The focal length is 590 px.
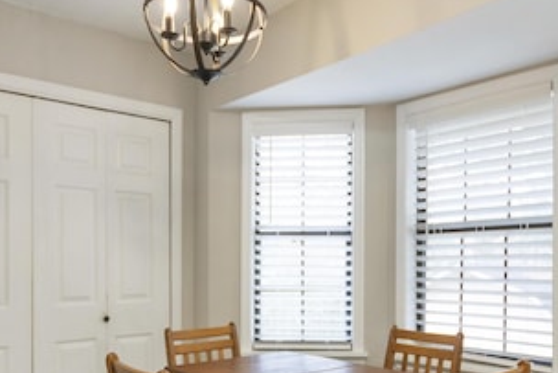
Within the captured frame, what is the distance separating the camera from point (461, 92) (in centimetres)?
319

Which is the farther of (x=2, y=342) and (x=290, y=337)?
(x=290, y=337)

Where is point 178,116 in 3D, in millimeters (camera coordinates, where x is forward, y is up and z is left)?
(3762, 434, 634)

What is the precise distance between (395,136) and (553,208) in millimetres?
1066

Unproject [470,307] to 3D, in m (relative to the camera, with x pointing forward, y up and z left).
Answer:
(3.09, -0.65, -1.03)

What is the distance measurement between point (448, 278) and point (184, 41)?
2.02 meters

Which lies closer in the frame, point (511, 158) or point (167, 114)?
point (511, 158)

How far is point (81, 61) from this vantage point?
339cm

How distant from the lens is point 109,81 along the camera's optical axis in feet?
11.4

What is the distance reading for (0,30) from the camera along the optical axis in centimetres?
311

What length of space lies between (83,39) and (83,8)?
0.23 m

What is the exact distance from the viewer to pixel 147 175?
360 cm

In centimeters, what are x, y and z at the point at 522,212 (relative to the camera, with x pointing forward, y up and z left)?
(292, -13, -121)

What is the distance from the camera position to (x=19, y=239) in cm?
305

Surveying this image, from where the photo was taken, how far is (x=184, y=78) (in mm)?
3801

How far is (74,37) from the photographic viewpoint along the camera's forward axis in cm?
337

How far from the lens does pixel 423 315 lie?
11.0 ft

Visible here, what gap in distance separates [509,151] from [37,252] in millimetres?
2513

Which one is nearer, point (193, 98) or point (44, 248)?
point (44, 248)

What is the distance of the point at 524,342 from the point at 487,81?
52.7 inches

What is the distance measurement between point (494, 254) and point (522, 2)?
133 cm
